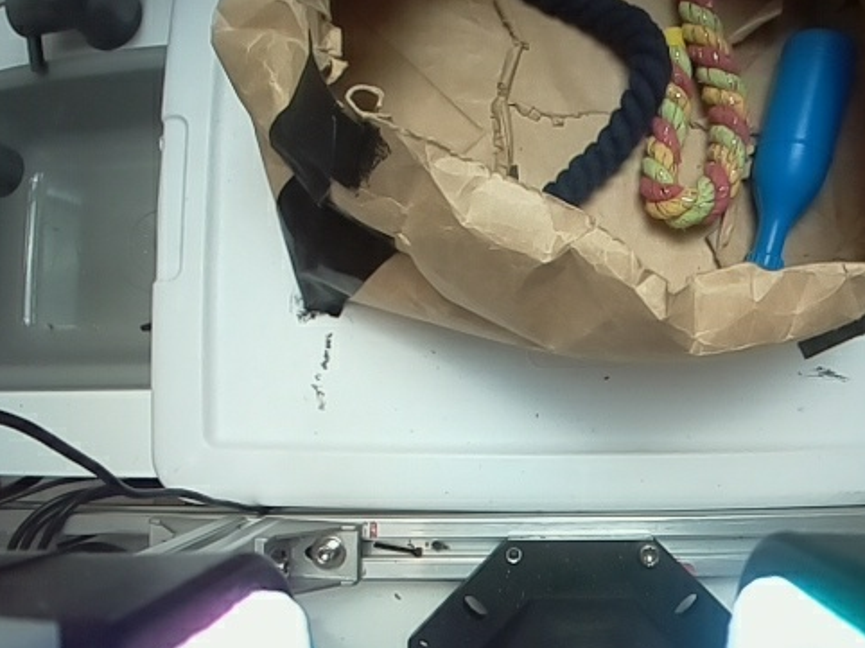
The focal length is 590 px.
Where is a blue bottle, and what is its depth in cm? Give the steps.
Pixel: (819, 56)
Endpoints: (760, 138), (831, 158)
Size in the image = √((831 − 760)² + (158 − 138)²) = 74 px
Real size ≈ 3.2 cm
Distance from the camera = focal length × real size ÷ size in the image = 590 × 3.2 ÷ 74 = 25.5 cm
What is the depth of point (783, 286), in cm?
19.2
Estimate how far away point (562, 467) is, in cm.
27.3
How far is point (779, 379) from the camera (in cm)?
27.3
